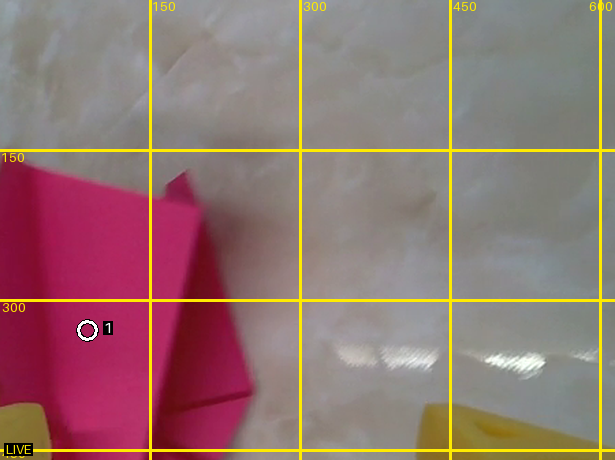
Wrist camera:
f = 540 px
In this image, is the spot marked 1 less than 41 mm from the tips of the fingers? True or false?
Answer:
false
